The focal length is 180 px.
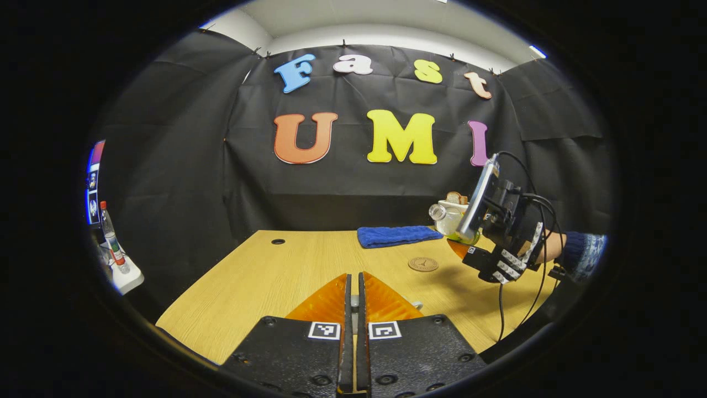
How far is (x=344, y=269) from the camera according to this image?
1.421 feet

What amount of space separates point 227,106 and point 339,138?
0.665m

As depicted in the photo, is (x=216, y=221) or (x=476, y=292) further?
(x=216, y=221)

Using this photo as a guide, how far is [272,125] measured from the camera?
70.9 centimetres

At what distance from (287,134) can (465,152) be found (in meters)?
0.868

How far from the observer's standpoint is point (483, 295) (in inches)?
9.91

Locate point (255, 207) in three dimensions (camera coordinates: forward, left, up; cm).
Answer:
(74.9, 45.9, -2.2)

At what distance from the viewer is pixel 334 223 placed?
75.6 centimetres

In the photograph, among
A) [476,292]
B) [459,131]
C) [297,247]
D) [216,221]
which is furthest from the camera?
[459,131]

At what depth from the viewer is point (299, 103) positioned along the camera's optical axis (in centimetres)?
70.8

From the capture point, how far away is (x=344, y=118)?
718mm

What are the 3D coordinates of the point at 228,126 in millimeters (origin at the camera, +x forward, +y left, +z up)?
(667, 642, 453)

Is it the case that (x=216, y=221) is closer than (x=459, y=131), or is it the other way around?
(x=216, y=221)

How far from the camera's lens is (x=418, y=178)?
2.424ft

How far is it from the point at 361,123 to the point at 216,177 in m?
0.732

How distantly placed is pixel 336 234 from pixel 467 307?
57.1 centimetres

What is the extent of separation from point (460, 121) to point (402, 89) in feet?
1.170

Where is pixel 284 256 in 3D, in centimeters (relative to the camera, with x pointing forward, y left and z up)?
(49.2, 20.9, -18.6)

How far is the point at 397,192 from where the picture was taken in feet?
2.430

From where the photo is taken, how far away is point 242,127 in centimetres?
68.4

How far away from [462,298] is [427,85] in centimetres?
106.4

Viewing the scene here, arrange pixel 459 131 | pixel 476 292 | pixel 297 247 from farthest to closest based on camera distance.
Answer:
1. pixel 459 131
2. pixel 297 247
3. pixel 476 292

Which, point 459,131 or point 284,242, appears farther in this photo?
point 459,131
